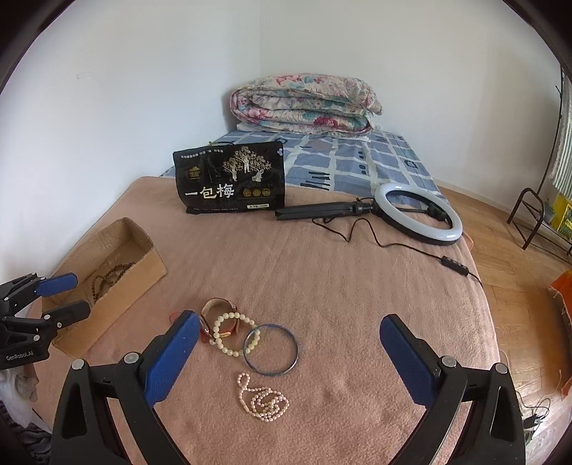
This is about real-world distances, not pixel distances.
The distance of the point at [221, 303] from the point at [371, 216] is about 36.2 cm.
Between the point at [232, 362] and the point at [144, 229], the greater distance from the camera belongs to the point at [144, 229].
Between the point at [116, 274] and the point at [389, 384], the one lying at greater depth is the point at [116, 274].
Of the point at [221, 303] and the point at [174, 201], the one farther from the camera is the point at [174, 201].
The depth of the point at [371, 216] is 46.7 cm.
